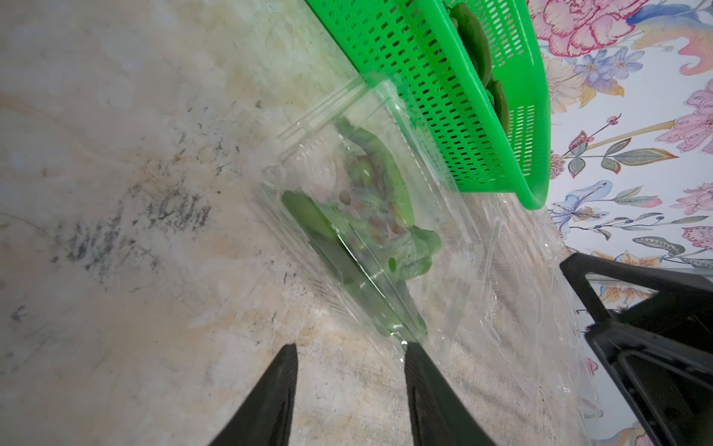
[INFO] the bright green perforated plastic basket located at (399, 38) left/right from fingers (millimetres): 36 right
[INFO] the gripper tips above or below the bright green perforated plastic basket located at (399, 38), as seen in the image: below
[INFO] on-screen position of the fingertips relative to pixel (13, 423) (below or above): above
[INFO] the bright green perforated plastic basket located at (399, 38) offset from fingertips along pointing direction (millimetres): 166
